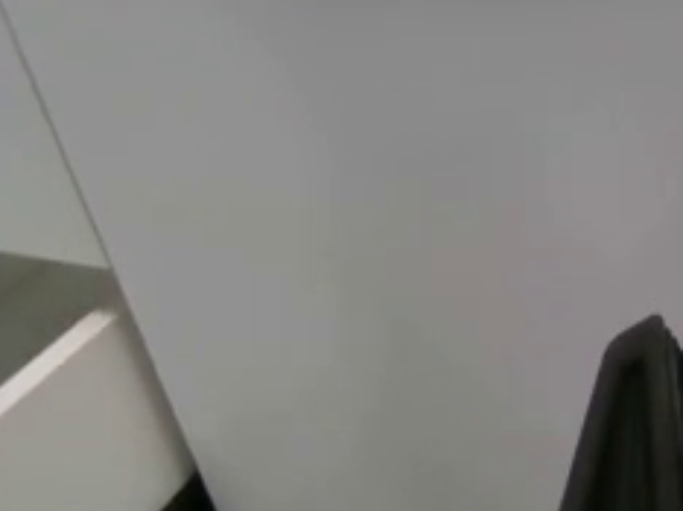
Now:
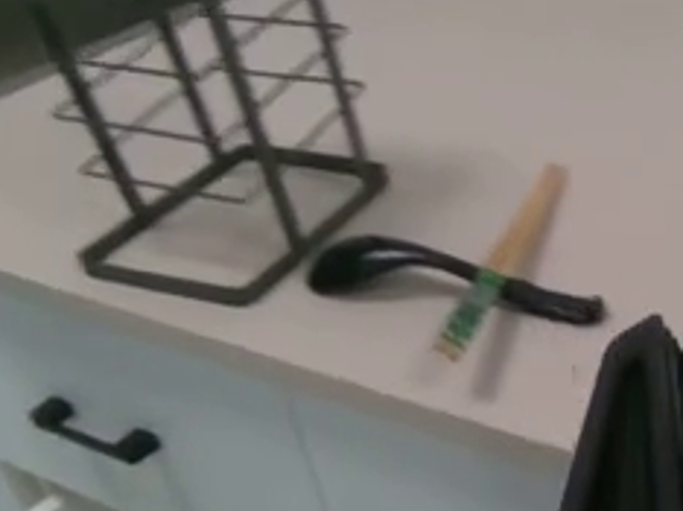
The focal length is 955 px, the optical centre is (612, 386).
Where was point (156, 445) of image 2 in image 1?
out of view
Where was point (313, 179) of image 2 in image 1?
out of view
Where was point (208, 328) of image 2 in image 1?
out of view
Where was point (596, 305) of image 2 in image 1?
out of view
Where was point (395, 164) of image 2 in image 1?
out of view
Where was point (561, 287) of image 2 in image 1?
out of view
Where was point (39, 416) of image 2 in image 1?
out of view
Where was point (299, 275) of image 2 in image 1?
out of view
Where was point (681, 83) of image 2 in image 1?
out of view
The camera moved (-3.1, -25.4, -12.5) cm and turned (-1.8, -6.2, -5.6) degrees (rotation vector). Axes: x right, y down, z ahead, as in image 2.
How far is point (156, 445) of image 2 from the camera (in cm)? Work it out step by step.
In image 1: out of view, so can't triangulate
Depth ~ 61.9 cm
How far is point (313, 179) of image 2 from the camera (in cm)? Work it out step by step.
In image 1: out of view, so can't triangulate
Depth ~ 60.9 cm
